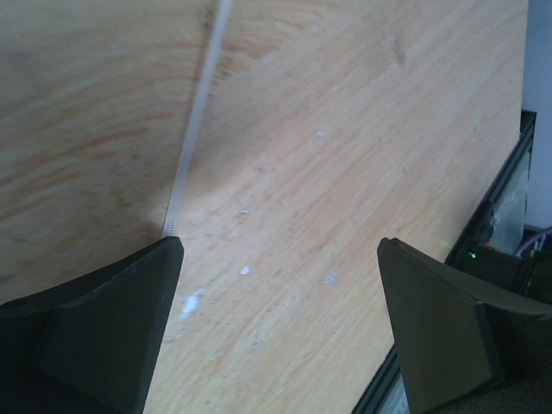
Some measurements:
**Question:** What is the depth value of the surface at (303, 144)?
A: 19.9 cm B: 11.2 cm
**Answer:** A

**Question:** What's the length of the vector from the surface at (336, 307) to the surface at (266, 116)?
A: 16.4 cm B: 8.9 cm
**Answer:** A

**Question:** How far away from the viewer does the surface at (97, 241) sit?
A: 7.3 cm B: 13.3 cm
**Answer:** B

